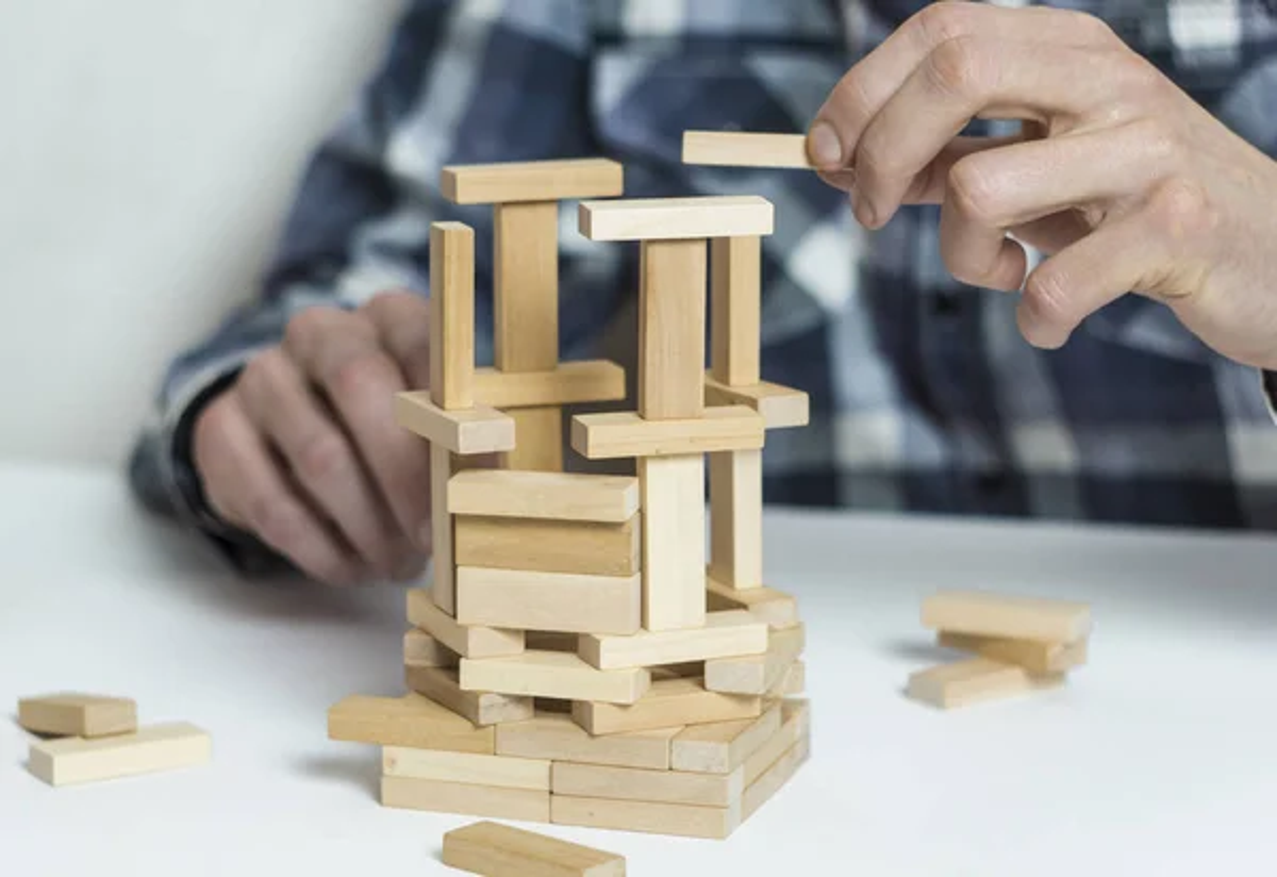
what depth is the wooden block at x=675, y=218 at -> I'd say 40.6 in.
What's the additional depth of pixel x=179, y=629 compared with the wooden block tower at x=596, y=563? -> Around 10.1 in deeper.
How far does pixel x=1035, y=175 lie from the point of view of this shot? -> 43.4 in from the camera.
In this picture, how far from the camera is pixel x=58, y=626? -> The depth is 51.4 in.
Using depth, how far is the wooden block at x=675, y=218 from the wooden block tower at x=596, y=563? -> roughly 5.5 in
